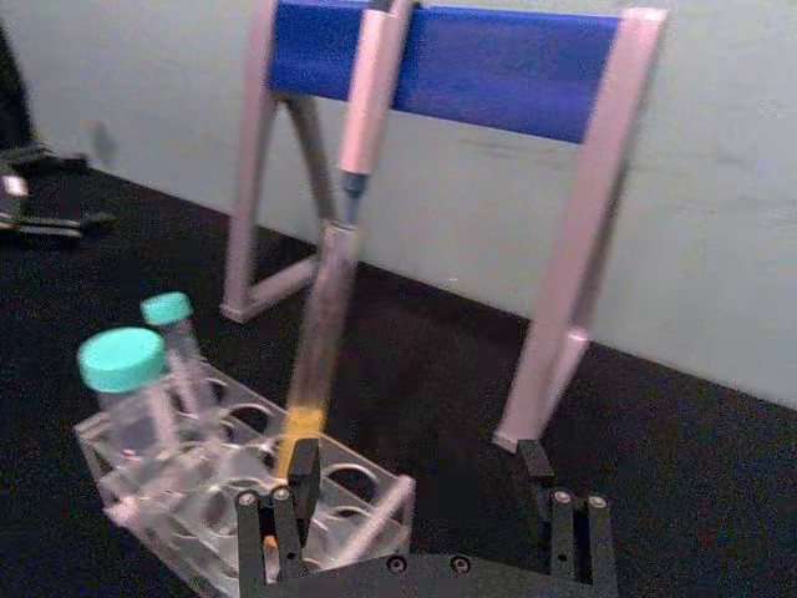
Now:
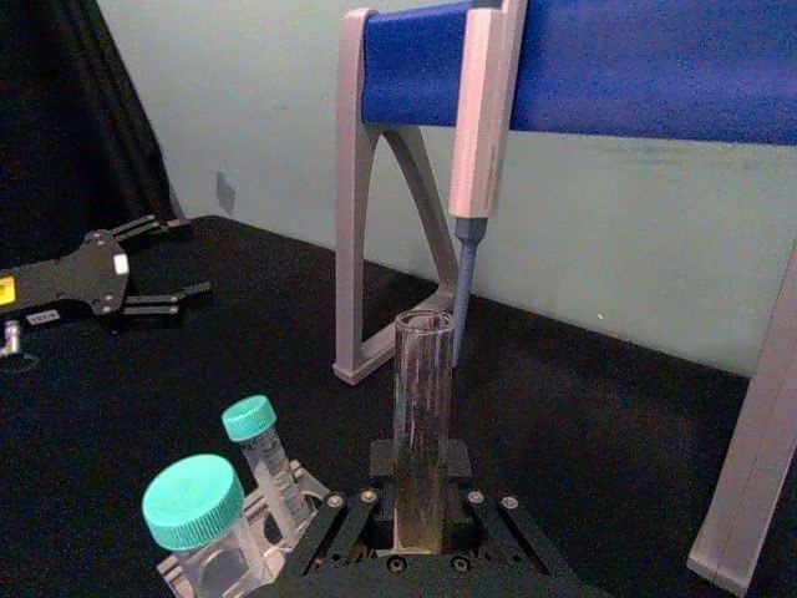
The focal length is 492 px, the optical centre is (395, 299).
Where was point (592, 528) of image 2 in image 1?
[432, 422]
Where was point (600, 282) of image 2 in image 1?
[454, 250]
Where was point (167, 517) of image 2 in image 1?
[105, 364]
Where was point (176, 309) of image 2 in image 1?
[78, 233]
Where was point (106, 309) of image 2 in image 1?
[1, 225]
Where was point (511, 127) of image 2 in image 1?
[393, 107]
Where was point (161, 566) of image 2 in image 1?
[80, 426]
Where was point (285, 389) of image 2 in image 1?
hidden
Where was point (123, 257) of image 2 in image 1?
[16, 179]
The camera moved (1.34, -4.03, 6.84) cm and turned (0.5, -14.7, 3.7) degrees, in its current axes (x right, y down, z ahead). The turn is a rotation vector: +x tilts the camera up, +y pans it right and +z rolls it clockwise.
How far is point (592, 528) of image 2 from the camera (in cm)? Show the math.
Same point in image 1: (432, 422)
Lens distortion: small
Corrected for the turn = (432, 422) rotated by (-0.5, 14.7, -3.7) degrees = (573, 427)
Shift in y = 427 - 528 = -101 px
Pixels from centre = 427 - 299 = 128 px
Depth = (focal length * move down - pixels from centre * move ahead) / shift = (492 * (-4.03) - 128 * 6.84) / (-101) = (-1982.76 - 875.52) / (-101) = -2858.28 / (-101) = 28.3 cm
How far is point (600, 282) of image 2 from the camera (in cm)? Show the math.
Same point in image 1: (454, 250)
Lens distortion: small
Corrected for the turn = (454, 250) rotated by (-0.5, 14.7, -3.7) degrees = (585, 243)
Shift in y = 243 - 282 = -39 px
Pixels from centre = 243 - 299 = -56 px
Depth = (focal length * move down - pixels from centre * move ahead) / shift = (492 * (-4.03) - (-56) * 6.84) / (-39) = (-1982.76 - (-383.04)) / (-39) = -1599.72 / (-39) = 41.0 cm
